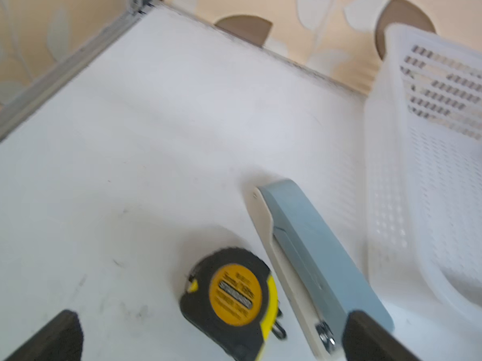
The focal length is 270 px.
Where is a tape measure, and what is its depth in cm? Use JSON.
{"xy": [228, 303], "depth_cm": 20.4}
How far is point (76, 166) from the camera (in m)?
0.275
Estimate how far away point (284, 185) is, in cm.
25.5
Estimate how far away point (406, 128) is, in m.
0.241
